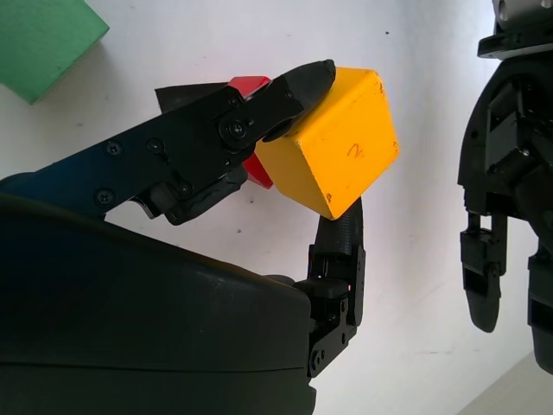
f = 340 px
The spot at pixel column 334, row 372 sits 0.378 m from the camera.
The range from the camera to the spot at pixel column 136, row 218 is 0.223 m.
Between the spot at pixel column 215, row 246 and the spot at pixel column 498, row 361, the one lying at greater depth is the spot at pixel column 498, row 361.
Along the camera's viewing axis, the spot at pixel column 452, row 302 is 0.478 m out.
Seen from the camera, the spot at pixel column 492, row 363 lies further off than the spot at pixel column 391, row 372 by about 0.178 m.
